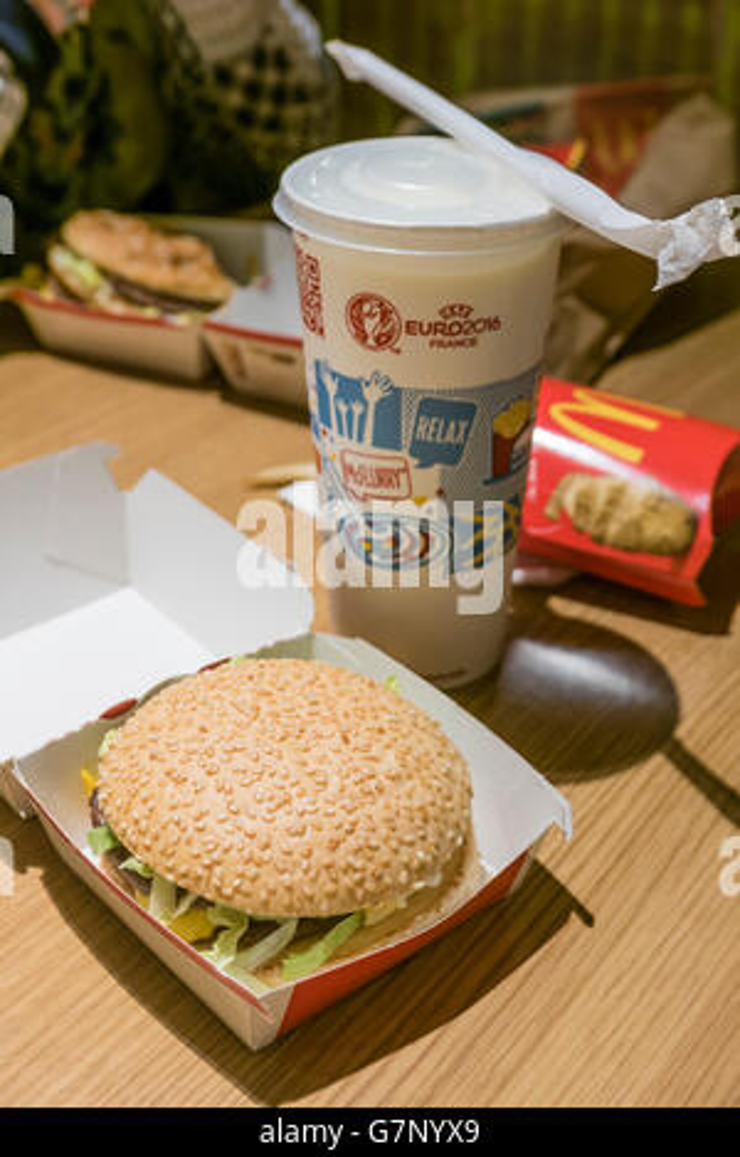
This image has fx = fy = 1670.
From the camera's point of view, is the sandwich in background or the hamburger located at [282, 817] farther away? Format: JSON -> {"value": "sandwich in background"}
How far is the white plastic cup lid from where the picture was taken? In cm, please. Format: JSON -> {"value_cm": 52.7}
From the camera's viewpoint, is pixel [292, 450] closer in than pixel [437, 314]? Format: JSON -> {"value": false}
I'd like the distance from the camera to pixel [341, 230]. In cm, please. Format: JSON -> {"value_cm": 51.4}
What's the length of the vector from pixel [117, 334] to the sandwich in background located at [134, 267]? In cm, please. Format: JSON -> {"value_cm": 4.6}
